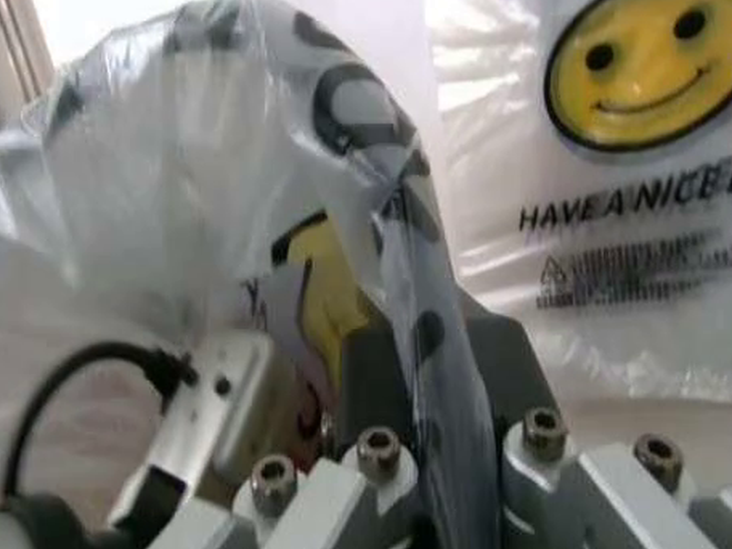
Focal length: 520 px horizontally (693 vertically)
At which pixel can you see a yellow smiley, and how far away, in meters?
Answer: 657,77, 0.35 meters
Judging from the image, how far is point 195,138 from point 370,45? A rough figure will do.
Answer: 0.38 meters or so.
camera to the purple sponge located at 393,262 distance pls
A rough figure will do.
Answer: There isn't a purple sponge in this view.
